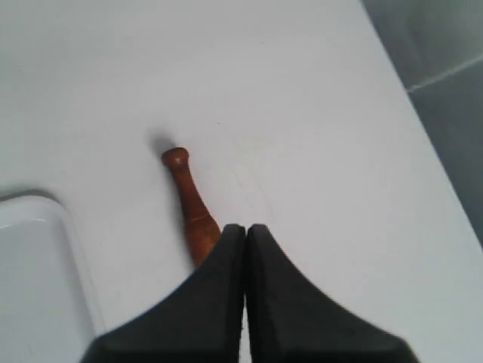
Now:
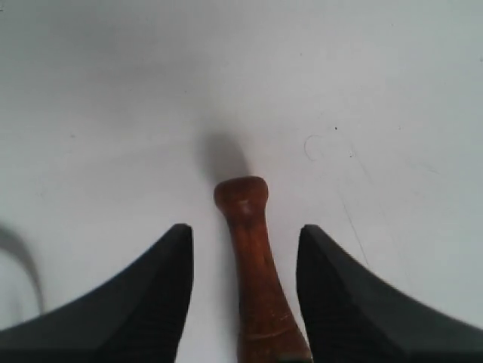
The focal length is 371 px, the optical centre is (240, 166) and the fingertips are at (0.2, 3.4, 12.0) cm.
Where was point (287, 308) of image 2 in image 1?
[205, 207]
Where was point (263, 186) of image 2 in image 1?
[185, 151]
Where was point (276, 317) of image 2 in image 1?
[200, 210]
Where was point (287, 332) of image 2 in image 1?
[207, 216]
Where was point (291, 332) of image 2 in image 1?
[208, 216]
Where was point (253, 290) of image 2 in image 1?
[187, 200]
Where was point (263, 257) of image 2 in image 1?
[190, 185]
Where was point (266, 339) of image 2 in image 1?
[197, 220]
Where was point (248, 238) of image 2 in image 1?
[182, 177]
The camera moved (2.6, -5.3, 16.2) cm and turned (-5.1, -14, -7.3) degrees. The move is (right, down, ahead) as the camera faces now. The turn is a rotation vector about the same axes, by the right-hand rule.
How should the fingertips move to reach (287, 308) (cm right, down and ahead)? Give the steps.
Match in image 1: (205, 207)
Lens distortion: small
Corrected for the turn = (205, 207) rotated by (5.1, 14, 7.3) degrees = (293, 175)
Parallax in y = 175 - 308 = -133 px
Pixels from centre = 175 - 166 = 9 px
Depth = (focal length * move down - pixels from centre * move ahead) / parallax = (371 * (-5.3) - 9 * 16.2) / (-133) = (-1966.3 - 145.8) / (-133) = -2112.1 / (-133) = 15.9 cm
Right of the camera = (x - centre x) * depth / focal length = (287 - 240) * 15.9 / 371 = 2.0 cm
Down from the camera = (y - centre y) * depth / focal length = (308 - 166) * 15.9 / 371 = 6.1 cm
Offset = (right, down, depth) - fingertips = (2.0, 6.1, 15.9) - (0.2, 3.4, 12.0) = (1.8, 2.7, 3.9) cm
If I closed now, would that point be between the fingertips? no
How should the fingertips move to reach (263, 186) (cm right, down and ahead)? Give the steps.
Match in image 1: (185, 151)
Lens distortion: small
Corrected for the turn = (185, 151) rotated by (5.1, 14, 7.3) degrees = (280, 117)
Parallax in y = 117 - 186 = -69 px
Pixels from centre = 117 - 166 = -49 px
Depth = (focal length * move down - pixels from centre * move ahead) / parallax = (371 * (-5.3) - (-49) * 16.2) / (-69) = (-1966.3 - (-793.8)) / (-69) = -1172.5 / (-69) = 17.0 cm
Right of the camera = (x - centre x) * depth / focal length = (263 - 240) * 17.0 / 371 = 1.1 cm
Down from the camera = (y - centre y) * depth / focal length = (186 - 166) * 17.0 / 371 = 0.9 cm
Offset = (right, down, depth) - fingertips = (1.1, 0.9, 17.0) - (0.2, 3.4, 12.0) = (0.9, -2.5, 5.0) cm
If I closed now, would that point be between the fingertips? no
